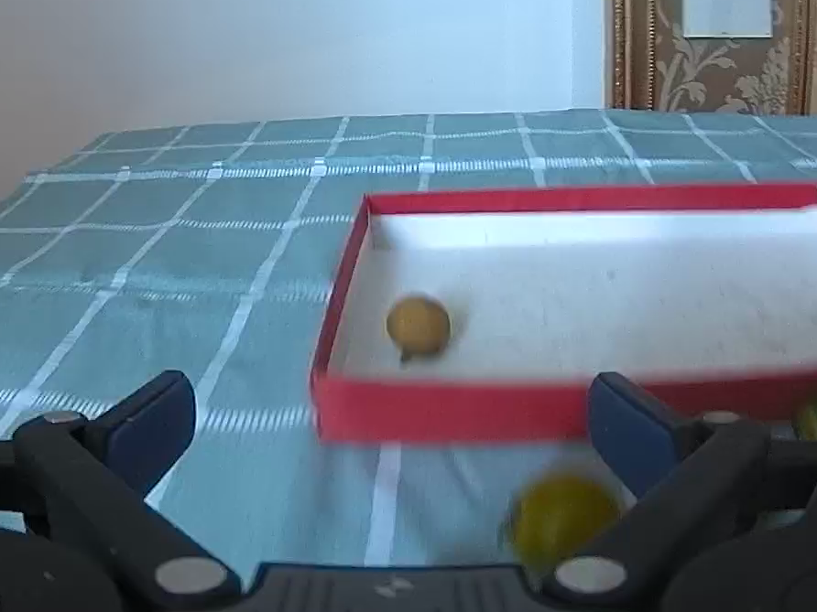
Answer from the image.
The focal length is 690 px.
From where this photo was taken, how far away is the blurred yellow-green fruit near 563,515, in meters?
Approximately 0.184 meters.
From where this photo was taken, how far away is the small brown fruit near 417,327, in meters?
Approximately 0.298 meters.
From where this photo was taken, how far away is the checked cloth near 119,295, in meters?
Approximately 0.381 meters.
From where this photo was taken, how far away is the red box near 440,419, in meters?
Approximately 0.249 meters.
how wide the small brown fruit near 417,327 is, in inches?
Just about 1.2 inches.
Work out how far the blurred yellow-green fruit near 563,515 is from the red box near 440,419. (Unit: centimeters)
Straight line: 7.4 centimeters.
